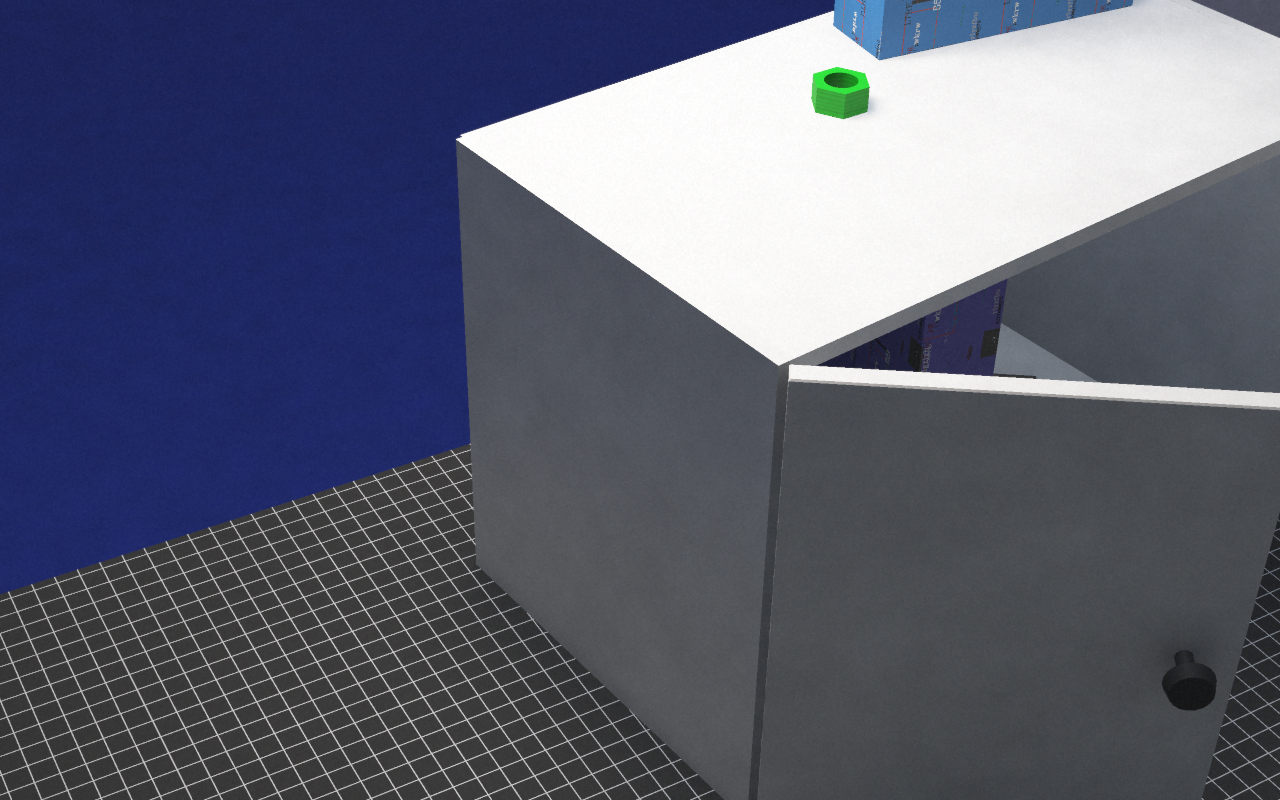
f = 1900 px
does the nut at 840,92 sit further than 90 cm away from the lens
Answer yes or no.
Yes
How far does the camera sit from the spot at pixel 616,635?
Roughly 117.9 cm
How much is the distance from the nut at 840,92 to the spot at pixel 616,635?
Roughly 35.9 cm
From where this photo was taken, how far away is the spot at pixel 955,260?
Roughly 101.8 cm
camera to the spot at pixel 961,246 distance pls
Roughly 103.0 cm
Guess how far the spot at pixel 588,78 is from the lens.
Roughly 394.8 cm
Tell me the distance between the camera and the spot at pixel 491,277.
Roughly 114.4 cm
